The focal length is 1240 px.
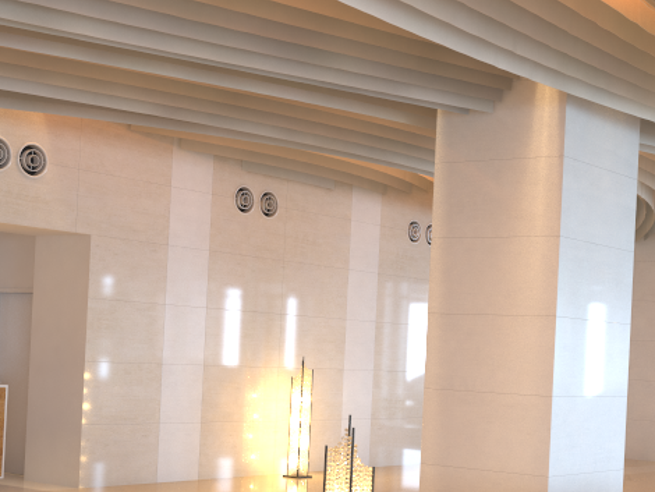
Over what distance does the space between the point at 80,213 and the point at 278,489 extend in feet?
11.6

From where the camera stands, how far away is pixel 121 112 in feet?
38.5

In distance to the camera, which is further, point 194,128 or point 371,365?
point 371,365

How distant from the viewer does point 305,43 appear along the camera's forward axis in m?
9.01

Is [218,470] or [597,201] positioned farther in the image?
[218,470]

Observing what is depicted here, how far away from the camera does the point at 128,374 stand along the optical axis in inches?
533

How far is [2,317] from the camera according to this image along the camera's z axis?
47.9 ft

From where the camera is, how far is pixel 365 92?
9.69 metres

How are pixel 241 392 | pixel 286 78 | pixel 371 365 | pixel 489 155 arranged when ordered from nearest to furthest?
pixel 286 78 → pixel 489 155 → pixel 241 392 → pixel 371 365

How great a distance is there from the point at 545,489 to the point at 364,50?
358 cm

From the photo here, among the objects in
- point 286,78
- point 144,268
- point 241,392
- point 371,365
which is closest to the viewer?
point 286,78

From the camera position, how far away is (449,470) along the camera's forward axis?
996cm

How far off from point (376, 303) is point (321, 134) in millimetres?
4962

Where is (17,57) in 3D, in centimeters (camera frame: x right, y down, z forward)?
(-240, -146, 1042)

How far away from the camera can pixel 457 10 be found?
25.8 ft

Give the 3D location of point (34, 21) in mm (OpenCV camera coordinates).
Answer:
(-1826, -1404, 8384)

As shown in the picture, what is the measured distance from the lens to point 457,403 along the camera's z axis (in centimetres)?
997

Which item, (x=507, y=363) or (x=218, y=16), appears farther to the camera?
(x=507, y=363)

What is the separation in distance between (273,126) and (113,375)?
3360mm

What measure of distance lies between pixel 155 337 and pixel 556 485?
5.76 meters

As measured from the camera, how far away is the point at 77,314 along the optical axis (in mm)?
13270

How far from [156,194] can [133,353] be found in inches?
68.4

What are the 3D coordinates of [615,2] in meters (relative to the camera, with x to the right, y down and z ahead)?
(1.93, -1.65, 8.32)
